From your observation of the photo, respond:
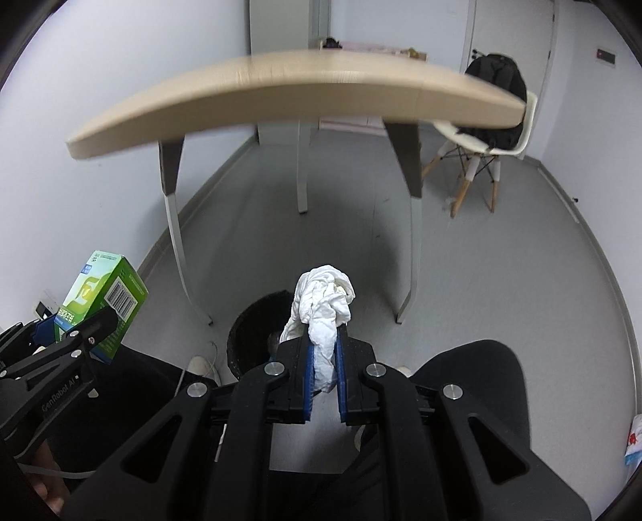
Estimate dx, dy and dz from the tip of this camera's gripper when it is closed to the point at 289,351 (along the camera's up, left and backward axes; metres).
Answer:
(0.001, 0.016, 0.038)

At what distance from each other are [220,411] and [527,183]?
2.517 metres

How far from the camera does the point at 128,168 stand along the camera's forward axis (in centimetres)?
67.6

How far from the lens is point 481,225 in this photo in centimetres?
116.6

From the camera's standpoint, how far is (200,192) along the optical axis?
47.60 inches

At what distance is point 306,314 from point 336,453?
2.201 ft

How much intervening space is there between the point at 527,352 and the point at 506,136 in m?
0.971

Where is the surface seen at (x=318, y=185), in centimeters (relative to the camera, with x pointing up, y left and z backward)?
(42.0, 4.8, -132.6)

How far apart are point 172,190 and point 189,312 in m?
0.540

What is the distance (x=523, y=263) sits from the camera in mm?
1002

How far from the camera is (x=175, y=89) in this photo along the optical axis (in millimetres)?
129

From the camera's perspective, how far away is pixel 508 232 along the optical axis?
114.8 cm

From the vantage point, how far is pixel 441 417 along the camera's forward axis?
0.057 m

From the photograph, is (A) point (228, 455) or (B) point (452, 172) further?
(B) point (452, 172)

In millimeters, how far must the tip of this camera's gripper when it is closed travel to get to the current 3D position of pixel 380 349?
695

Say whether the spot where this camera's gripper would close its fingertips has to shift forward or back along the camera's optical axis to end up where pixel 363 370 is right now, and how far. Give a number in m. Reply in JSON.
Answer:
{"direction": "back", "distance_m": 0.051}

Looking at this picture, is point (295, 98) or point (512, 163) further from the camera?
point (512, 163)

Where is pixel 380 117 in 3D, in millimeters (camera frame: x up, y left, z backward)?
(77, -29, -114)

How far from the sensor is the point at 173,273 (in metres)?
0.923

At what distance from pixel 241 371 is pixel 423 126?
255.2 cm

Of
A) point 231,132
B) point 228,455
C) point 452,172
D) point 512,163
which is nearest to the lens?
point 228,455

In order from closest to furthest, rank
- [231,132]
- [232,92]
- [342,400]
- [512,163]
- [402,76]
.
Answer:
[342,400] → [232,92] → [402,76] → [231,132] → [512,163]

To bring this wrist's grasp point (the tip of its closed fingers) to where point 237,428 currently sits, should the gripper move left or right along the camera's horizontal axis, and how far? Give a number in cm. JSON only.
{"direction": "left", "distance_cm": 2.4}

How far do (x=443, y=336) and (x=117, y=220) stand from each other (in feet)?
4.239

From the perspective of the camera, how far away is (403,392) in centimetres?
6.6

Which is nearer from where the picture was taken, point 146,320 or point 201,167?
point 146,320

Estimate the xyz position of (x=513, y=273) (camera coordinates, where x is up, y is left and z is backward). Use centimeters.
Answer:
(-5.9, -91.2, -96.0)
